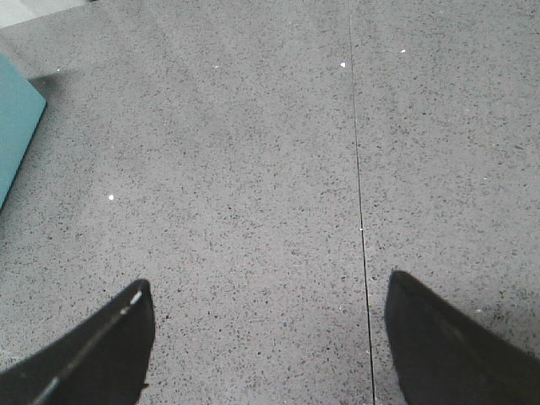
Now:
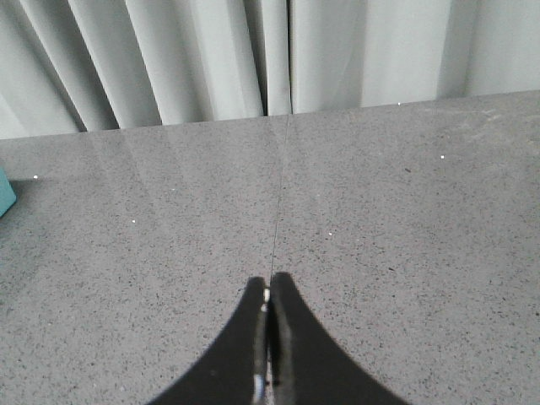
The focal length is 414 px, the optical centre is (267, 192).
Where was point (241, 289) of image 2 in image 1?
[324, 192]
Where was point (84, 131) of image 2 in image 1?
[95, 0]
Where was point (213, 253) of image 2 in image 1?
[281, 148]
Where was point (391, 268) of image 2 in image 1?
[518, 147]
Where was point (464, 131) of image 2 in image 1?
out of view
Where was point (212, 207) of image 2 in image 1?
[268, 85]
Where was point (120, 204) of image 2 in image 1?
[159, 95]
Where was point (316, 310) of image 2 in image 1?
[423, 214]
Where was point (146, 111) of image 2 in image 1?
out of view
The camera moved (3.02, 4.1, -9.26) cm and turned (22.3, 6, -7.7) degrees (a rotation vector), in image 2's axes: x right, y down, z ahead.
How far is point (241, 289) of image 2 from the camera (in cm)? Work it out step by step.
Match in image 1: (324, 192)
Lens distortion: small
With the camera's turn undone = (324, 192) rotated by (-22.3, -6, 7.7) degrees = (271, 366)
Shift in y = 366 - 289 = 77 px
Pixels from centre = 366 - 192 = 174 px
Depth = (focal length * move down - pixels from centre * move ahead) / shift = (414 * 4.1 - 174 * (-9.26)) / 77 = (1697.4 - (-1611.24)) / 77 = 3308.64 / 77 = 43.0 cm
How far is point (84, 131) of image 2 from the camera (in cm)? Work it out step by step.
Match in image 1: (95, 0)
Lens distortion: small
With the camera's turn undone = (95, 0) rotated by (-22.3, -6, 7.7) degrees = (79, 147)
Shift in y = 147 - 131 = 16 px
Pixels from centre = 147 - 192 = -45 px
Depth = (focal length * move down - pixels from centre * move ahead) / shift = (414 * 4.1 - (-45) * (-9.26)) / 16 = (1697.4 - 416.7) / 16 = 1280.7 / 16 = 80.0 cm
